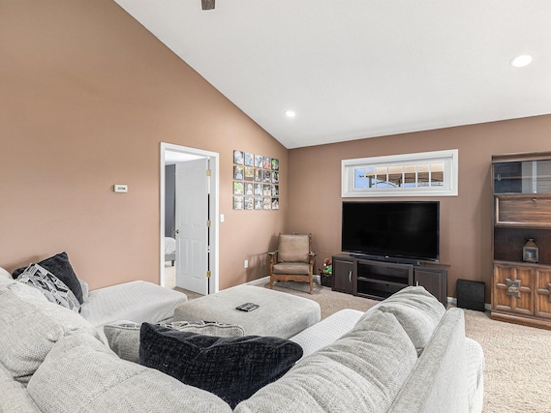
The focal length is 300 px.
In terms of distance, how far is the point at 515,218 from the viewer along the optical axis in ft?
11.3

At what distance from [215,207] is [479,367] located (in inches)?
136

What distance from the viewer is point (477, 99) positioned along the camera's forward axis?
3.53 m

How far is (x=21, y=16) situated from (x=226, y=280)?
366 centimetres

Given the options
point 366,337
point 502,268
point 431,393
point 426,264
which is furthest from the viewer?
point 426,264

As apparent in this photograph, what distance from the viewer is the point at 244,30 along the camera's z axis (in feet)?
10.6

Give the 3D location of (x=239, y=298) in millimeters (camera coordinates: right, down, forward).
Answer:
(-320, 822, 2676)

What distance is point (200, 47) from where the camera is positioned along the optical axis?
3.59 metres

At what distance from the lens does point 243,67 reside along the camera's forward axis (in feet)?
12.3

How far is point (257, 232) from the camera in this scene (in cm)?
503

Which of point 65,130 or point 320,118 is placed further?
point 320,118

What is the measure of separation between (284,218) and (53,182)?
368 cm

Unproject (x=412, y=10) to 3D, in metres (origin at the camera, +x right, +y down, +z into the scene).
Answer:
(1.21, -1.74, 2.65)

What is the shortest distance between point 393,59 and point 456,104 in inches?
44.8

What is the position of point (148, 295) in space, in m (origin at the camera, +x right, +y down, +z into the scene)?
(-1.20, 0.84, 2.82)

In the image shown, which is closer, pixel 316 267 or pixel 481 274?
pixel 481 274

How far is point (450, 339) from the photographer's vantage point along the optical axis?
1.01 meters

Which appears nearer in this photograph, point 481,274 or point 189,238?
point 481,274

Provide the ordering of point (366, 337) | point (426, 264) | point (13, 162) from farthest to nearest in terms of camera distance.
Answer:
point (426, 264), point (13, 162), point (366, 337)

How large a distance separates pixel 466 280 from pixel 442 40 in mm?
2940

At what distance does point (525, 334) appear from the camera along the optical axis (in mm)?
3134

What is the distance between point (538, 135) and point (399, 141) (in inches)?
62.6

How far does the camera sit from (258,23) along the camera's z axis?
10.2ft
